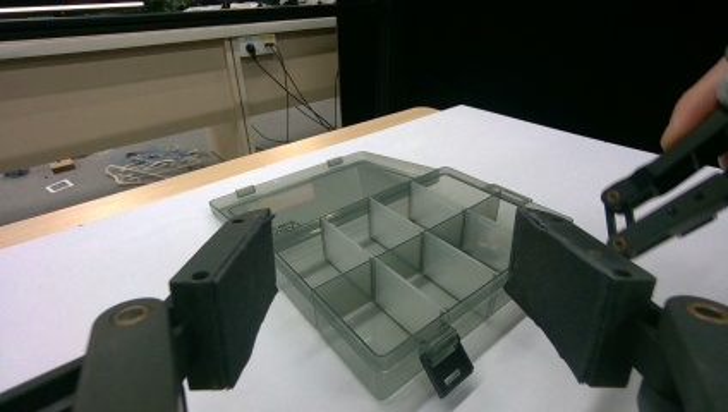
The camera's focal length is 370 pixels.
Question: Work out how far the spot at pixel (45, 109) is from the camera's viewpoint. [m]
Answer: 1.268 m

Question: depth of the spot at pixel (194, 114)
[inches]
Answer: 60.9 in

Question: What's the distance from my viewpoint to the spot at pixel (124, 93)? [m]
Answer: 1.373 m

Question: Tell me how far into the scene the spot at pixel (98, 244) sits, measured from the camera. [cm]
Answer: 33.4 cm

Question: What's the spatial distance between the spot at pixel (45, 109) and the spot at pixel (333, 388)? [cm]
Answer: 156.9 cm

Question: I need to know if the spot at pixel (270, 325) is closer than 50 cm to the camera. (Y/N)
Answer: Y

